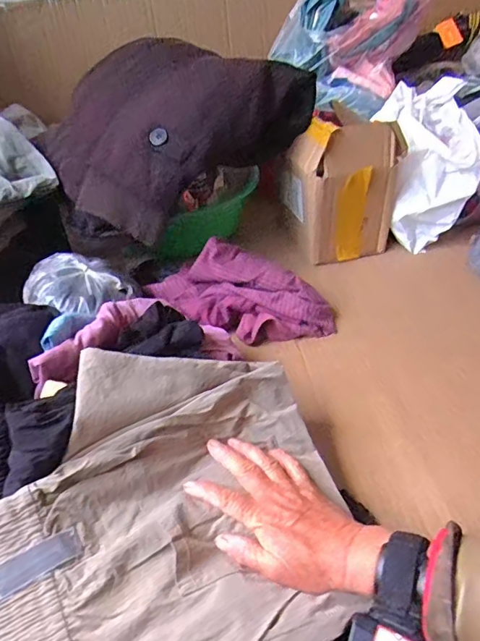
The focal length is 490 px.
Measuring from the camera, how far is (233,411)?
0.466 m

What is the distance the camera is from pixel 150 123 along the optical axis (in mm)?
690

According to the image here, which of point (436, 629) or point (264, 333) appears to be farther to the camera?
point (264, 333)

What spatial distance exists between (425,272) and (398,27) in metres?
0.511

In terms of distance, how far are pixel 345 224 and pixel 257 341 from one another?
276 mm

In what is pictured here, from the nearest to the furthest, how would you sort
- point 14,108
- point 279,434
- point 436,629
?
point 436,629 → point 279,434 → point 14,108

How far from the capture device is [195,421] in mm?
446

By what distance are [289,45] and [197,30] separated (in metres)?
0.309

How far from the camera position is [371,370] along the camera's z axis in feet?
2.145

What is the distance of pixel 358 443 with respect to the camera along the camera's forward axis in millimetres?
546

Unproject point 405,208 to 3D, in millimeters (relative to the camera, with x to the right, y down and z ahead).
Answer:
(285, -192, 833)

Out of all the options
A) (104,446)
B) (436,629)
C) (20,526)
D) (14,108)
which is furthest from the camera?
(14,108)

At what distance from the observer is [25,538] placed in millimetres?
353

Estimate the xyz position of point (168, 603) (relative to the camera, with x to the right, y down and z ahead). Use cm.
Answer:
(-5.0, 19.7, 33.9)

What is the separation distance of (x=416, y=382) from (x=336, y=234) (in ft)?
0.980

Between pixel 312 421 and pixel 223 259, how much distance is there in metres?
0.288

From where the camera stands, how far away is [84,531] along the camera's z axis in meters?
0.372

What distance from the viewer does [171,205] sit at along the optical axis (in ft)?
2.310

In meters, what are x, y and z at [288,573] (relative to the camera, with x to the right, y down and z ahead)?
(0.036, 0.190, 0.364)

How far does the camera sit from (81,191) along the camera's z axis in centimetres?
69.5

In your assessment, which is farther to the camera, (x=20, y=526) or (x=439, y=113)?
(x=439, y=113)

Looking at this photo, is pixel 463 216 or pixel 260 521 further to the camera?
pixel 463 216

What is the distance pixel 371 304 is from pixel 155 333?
380 mm
